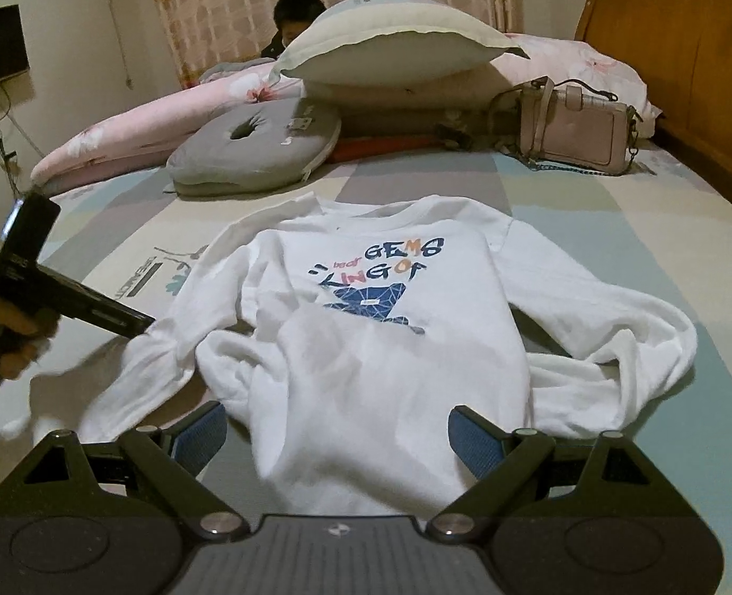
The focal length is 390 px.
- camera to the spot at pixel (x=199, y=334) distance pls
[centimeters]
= 28.8
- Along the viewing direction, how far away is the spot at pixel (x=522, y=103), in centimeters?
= 60.7
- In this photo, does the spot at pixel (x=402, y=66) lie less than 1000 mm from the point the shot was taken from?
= yes
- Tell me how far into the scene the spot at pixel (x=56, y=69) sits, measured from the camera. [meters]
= 1.431
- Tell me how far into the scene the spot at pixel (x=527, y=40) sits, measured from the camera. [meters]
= 0.734
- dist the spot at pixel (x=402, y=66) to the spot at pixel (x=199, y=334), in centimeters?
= 57.3
